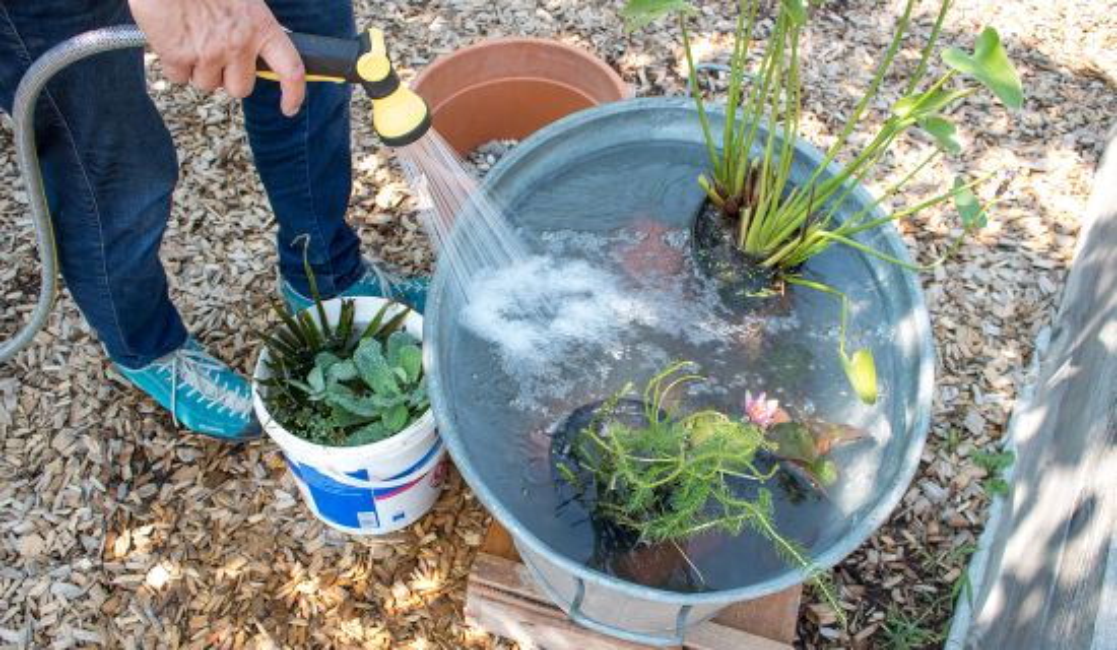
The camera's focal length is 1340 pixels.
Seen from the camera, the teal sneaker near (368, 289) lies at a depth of 2.3 meters.
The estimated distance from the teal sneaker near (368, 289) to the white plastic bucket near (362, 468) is 0.5 meters.
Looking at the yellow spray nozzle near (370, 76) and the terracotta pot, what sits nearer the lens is the yellow spray nozzle.
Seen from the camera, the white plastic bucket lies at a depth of 1.9 meters.
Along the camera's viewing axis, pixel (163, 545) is 2.2 meters out.
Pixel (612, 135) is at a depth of 2.0 meters.
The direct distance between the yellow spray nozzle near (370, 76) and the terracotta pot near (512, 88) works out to 0.9 meters.
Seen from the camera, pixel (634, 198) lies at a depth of 2.0 meters.
